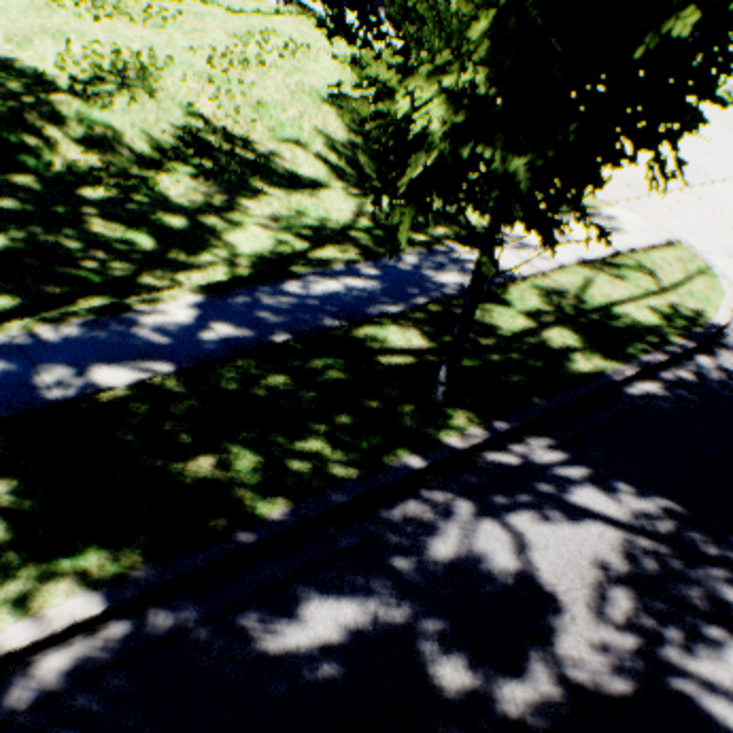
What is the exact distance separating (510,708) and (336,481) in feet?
7.29

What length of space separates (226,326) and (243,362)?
659mm

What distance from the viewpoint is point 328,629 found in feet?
14.8

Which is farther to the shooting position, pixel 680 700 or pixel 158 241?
pixel 158 241

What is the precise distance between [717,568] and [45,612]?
17.5ft

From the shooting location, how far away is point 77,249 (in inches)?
318

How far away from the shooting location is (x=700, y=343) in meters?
8.89

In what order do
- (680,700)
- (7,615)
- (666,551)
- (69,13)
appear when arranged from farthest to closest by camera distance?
1. (69,13)
2. (666,551)
3. (680,700)
4. (7,615)

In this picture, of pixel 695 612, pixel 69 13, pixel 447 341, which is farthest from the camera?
pixel 69 13

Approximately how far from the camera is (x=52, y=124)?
9.77 metres

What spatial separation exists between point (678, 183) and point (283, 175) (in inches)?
331

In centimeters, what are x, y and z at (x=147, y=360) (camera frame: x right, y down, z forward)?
(-208, -3, 647)

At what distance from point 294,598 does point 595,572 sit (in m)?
2.51

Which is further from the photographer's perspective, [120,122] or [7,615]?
[120,122]

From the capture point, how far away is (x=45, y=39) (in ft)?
39.0

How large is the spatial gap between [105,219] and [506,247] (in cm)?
544

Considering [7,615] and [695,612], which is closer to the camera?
[7,615]

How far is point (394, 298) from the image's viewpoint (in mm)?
8348

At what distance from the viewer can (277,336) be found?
7212 millimetres

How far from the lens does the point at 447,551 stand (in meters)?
5.32

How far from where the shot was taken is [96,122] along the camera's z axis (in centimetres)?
1012

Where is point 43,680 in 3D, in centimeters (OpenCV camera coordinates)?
(-197, 192, 383)

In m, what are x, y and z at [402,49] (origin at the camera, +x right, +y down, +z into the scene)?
(0.24, -2.19, 5.27)
